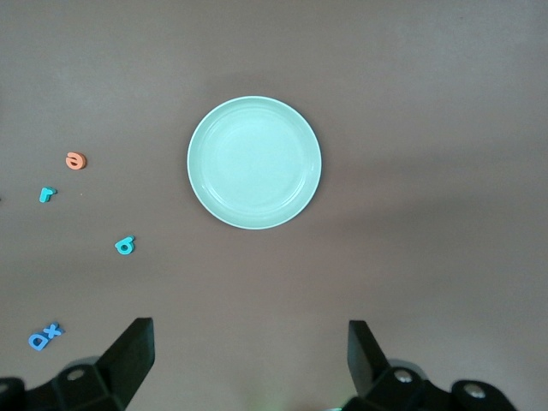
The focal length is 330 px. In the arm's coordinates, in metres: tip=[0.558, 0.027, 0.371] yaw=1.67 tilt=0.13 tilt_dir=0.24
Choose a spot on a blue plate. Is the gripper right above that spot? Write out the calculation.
Blue plate: pixel (253, 162)
Spot straight below the gripper: (262, 187)
Gap right in the image ≈ -0.012 m
Gap up in the image ≈ 0.040 m
Image right, in the arm's axes = (cos(yaw), sin(yaw)) = (cos(1.67), sin(1.67)) = (-0.099, 0.995)
Image up, in the arm's axes = (-sin(yaw), cos(yaw)) = (-0.995, -0.099)
Move = gap right × image right + gap up × image up = -0.012 × (-0.099, 0.995) + 0.040 × (-0.995, -0.099) = (-0.039, -0.016) m
Goal = tip + move = (0.558, 0.027) + (-0.039, -0.016) = (0.519, 0.011) m
Distance to move = √((-0.039)² + (-0.016)²) = 0.042 m
Lined up (within 0.02 m)? 0.042 ≥ 0.02, so no
